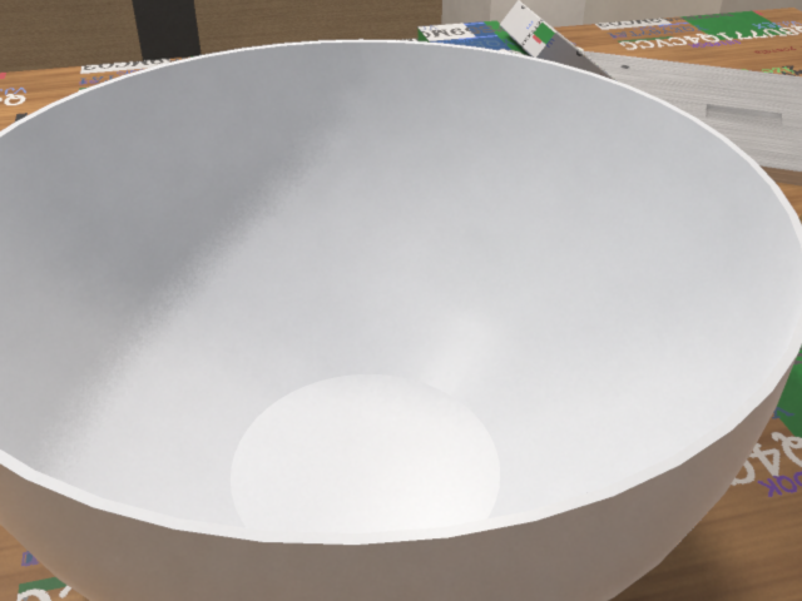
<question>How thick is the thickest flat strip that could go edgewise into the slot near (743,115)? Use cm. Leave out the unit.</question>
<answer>2.2</answer>
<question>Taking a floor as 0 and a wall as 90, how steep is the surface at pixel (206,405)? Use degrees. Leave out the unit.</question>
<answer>33</answer>
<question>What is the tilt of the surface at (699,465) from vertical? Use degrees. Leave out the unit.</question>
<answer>1</answer>
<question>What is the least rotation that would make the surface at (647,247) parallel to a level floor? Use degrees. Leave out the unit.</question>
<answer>69</answer>
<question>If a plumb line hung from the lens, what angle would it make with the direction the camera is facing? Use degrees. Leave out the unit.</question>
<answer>53</answer>
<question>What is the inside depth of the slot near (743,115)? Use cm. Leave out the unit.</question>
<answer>0.3</answer>
